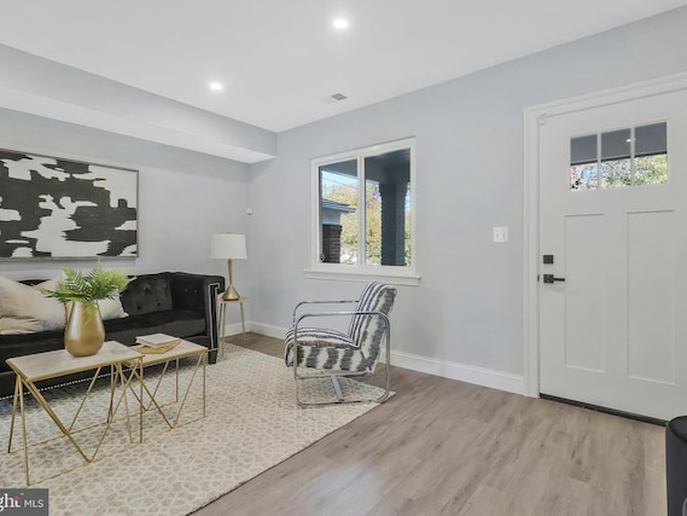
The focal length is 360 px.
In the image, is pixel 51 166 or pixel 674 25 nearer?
pixel 674 25

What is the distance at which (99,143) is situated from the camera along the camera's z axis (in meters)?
3.72

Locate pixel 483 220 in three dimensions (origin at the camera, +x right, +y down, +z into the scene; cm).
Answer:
(115, -31, 295)

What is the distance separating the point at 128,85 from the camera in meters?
3.30

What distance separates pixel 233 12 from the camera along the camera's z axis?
228 cm

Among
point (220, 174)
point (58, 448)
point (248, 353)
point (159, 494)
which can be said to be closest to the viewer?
point (159, 494)

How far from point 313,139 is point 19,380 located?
3.34 meters

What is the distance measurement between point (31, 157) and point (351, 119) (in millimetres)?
2975

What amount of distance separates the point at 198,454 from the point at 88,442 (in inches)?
27.3

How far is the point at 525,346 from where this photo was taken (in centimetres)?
274

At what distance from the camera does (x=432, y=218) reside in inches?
128

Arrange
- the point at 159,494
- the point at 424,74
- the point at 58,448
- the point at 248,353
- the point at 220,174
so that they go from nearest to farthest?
the point at 159,494 < the point at 58,448 < the point at 424,74 < the point at 248,353 < the point at 220,174

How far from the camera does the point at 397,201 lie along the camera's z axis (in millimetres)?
3600

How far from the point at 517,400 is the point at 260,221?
3.62 m

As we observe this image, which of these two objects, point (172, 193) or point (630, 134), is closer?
point (630, 134)

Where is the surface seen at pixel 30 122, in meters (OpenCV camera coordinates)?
(-2.79, -1.21, 3.30)

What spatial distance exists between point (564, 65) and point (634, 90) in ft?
1.63

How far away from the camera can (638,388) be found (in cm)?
233

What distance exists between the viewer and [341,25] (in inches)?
94.8

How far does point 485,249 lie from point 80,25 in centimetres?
328

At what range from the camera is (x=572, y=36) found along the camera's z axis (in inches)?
97.8

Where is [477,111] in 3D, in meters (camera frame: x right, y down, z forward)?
(1.12, -1.21, 2.98)
